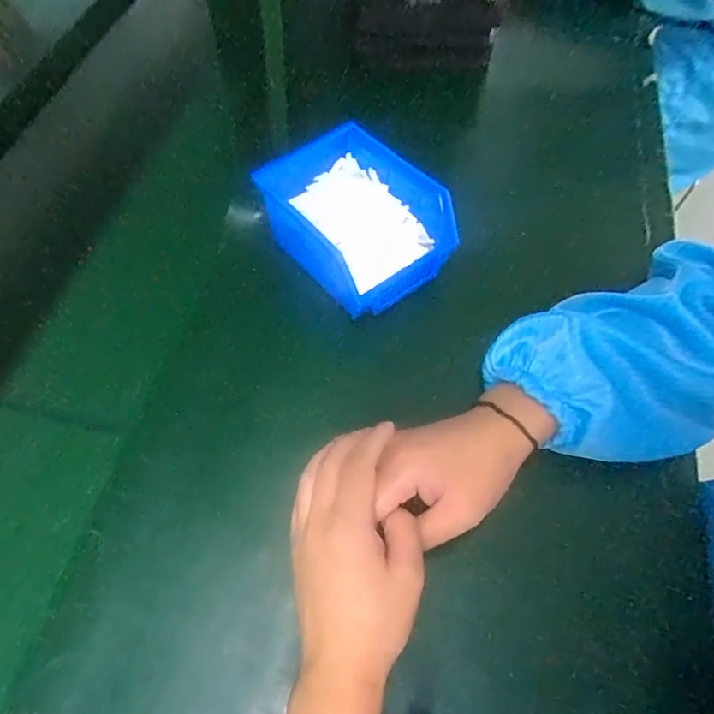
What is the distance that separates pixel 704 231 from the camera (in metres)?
1.660

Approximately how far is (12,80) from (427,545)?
157.8cm

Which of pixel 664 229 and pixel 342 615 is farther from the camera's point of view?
pixel 664 229

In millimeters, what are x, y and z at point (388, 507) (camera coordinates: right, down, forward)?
(17, 89, 301)

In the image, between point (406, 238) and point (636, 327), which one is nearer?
point (636, 327)

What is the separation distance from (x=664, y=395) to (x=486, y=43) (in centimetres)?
47.9

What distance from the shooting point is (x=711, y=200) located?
1.584 m

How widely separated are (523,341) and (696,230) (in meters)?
1.556

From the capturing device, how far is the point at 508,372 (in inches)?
14.63

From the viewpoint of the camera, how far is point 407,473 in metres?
0.306

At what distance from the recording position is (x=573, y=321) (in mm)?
353

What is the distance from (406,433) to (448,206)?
198 millimetres

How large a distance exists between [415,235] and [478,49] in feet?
1.099

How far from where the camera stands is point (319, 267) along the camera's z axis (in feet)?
1.411

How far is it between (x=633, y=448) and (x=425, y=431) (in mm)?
138

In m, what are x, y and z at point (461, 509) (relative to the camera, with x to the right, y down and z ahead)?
(0.059, 0.091, 0.306)

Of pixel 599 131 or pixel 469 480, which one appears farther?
pixel 599 131

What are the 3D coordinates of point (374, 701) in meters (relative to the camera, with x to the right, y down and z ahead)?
(0.008, 0.174, 0.251)

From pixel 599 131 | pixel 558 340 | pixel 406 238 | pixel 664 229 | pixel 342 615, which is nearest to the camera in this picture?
pixel 342 615

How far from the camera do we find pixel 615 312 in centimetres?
38.5

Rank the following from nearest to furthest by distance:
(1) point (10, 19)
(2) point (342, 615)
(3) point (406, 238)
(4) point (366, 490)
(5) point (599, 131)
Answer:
(2) point (342, 615) → (4) point (366, 490) → (3) point (406, 238) → (5) point (599, 131) → (1) point (10, 19)

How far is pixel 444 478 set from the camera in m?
0.310

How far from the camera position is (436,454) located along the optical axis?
1.026 feet
